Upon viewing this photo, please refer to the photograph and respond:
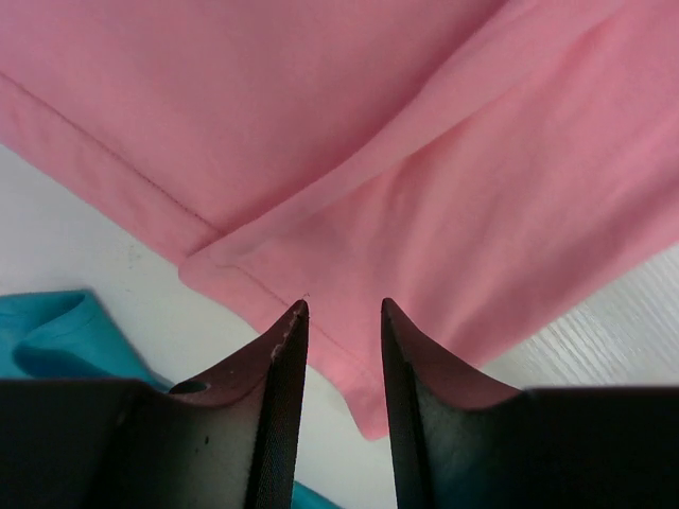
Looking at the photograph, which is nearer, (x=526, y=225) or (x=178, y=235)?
(x=526, y=225)

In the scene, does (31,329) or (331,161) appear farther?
(31,329)

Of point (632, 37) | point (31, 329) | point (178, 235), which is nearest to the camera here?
point (632, 37)

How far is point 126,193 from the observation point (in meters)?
0.18

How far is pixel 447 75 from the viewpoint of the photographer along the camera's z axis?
5.59 inches

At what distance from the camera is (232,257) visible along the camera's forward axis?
0.19 m

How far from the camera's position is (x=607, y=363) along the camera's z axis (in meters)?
0.20

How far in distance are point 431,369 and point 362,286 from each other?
0.339ft

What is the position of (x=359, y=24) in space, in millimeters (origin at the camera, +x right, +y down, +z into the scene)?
(5, -77, 138)

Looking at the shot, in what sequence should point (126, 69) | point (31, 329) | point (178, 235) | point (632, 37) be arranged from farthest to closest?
point (31, 329) > point (178, 235) > point (126, 69) > point (632, 37)

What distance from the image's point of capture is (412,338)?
0.351ft

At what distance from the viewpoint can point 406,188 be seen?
0.16 metres

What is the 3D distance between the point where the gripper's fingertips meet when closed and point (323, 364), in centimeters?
7.7

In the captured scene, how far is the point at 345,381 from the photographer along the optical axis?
0.722 feet

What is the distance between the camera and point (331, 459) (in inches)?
10.19

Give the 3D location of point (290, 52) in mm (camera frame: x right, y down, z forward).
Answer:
(-19, -71, 144)

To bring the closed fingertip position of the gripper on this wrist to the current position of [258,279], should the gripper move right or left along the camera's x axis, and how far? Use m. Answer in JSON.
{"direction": "left", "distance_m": 0.039}

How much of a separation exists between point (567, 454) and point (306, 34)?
0.478 feet

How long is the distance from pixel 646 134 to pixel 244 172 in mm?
149

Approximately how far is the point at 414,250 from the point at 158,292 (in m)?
0.13

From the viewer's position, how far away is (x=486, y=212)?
0.17 m

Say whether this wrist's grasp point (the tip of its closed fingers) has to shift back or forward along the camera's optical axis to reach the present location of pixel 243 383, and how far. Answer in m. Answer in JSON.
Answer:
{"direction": "back", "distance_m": 0.072}

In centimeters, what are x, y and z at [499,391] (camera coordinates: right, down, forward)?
(2.7, 2.4, 7.2)

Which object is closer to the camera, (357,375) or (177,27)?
(177,27)

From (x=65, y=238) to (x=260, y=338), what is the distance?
0.14 m

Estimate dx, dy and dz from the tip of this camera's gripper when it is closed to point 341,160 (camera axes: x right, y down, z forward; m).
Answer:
(0.000, -0.056, 0.013)

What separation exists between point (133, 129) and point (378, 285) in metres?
0.12
